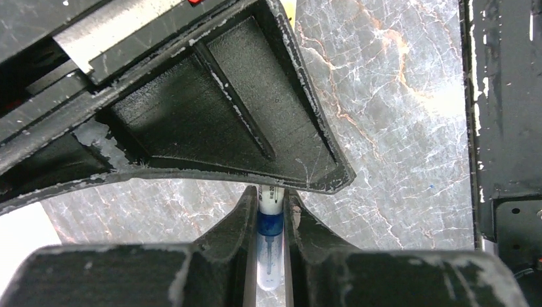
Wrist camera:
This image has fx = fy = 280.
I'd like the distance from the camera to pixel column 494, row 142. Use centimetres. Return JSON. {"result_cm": 25.1}
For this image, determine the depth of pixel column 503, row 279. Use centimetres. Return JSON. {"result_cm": 3.2}
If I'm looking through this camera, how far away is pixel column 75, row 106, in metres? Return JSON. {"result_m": 0.069}
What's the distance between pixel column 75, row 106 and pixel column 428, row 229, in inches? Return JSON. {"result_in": 13.1}
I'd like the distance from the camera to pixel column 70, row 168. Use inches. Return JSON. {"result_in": 3.2}
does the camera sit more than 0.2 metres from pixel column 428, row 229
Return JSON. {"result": true}
